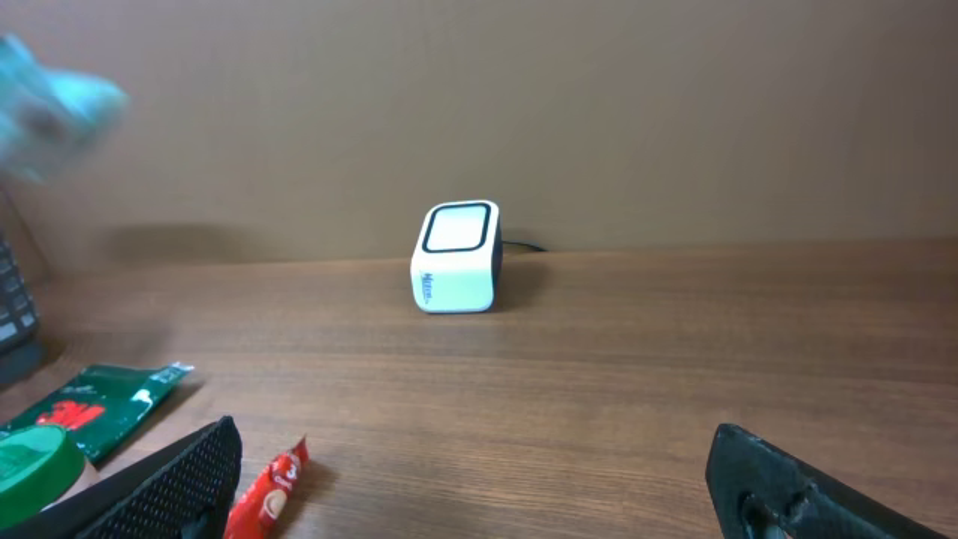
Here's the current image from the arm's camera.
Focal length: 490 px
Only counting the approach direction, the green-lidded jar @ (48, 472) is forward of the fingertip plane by 130 mm.
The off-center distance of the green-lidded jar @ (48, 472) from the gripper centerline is 246 mm left.
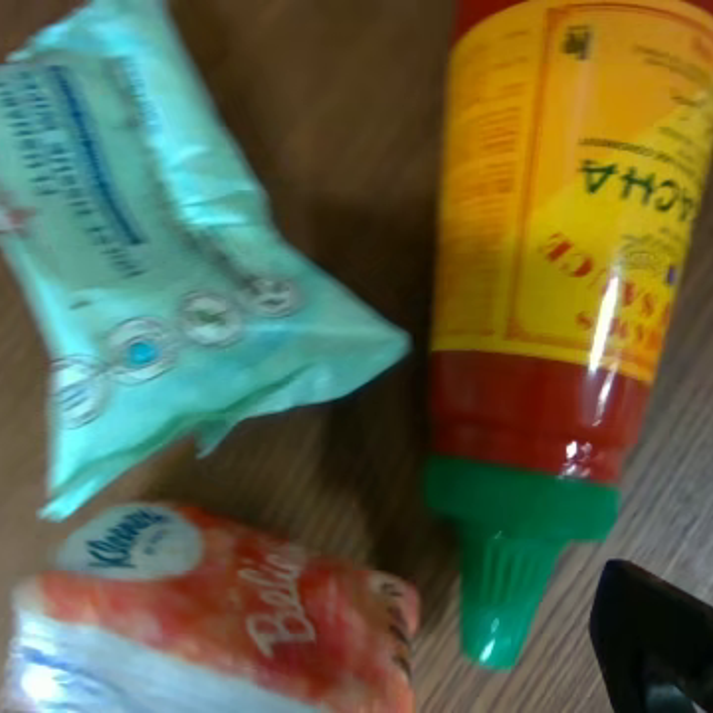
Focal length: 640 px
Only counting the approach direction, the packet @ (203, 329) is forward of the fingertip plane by 50 mm.
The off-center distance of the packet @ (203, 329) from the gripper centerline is 16 mm left.
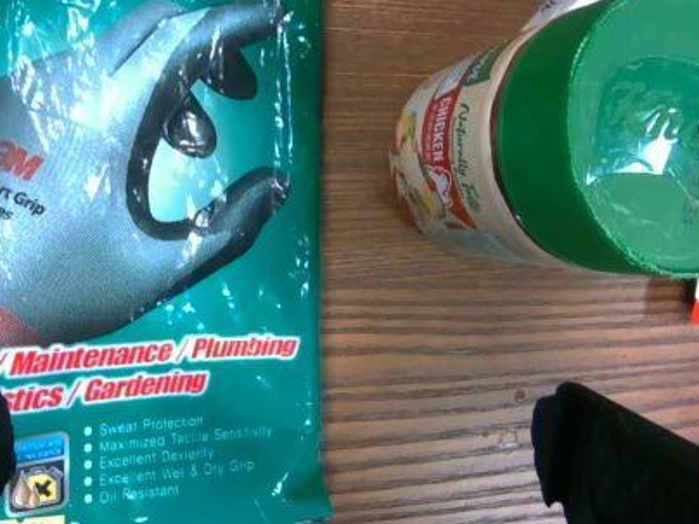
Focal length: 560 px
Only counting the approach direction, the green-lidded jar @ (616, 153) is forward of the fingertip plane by 41 mm.
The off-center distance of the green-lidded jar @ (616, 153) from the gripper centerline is 72 mm right.
